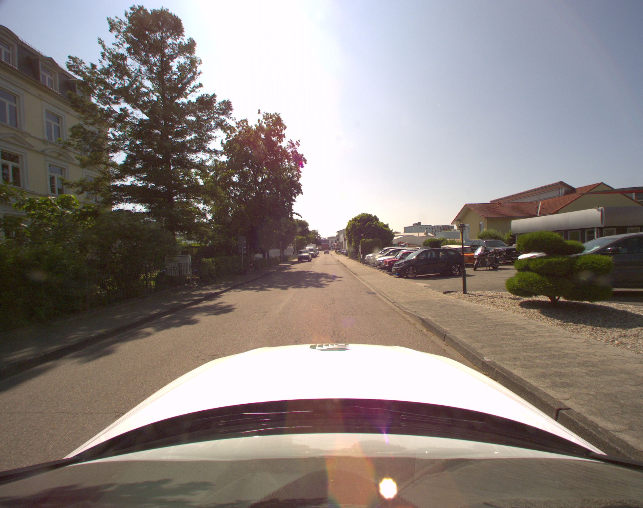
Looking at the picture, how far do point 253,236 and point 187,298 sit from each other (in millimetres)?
12566

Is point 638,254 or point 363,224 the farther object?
point 363,224

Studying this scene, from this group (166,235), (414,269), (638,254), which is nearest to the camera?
(638,254)

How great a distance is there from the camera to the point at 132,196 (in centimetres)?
1216

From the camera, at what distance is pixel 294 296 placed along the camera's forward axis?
8706 mm

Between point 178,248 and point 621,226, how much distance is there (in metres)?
27.1

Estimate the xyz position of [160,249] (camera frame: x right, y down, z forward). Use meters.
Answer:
(-6.50, -0.11, 9.47)

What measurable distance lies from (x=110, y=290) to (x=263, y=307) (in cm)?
583

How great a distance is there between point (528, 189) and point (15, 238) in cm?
4646

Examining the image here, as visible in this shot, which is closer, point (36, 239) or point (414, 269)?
point (36, 239)

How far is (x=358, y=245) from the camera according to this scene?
31.4 metres

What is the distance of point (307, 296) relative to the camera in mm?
8450

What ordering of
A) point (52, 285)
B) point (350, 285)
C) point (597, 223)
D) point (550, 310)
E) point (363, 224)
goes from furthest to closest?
point (363, 224)
point (597, 223)
point (350, 285)
point (52, 285)
point (550, 310)

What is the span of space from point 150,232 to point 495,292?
1201cm

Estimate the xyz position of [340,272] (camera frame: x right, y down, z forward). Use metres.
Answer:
(1.13, 1.51, 18.55)

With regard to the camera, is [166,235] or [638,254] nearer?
[638,254]

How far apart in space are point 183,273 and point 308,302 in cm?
916

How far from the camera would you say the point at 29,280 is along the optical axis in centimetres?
538

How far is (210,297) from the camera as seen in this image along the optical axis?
943 centimetres

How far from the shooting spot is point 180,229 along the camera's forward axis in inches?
545

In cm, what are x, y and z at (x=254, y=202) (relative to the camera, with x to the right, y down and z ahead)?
(-579, -400, 1959)

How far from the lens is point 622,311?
4.48m

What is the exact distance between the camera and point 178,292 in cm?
1054
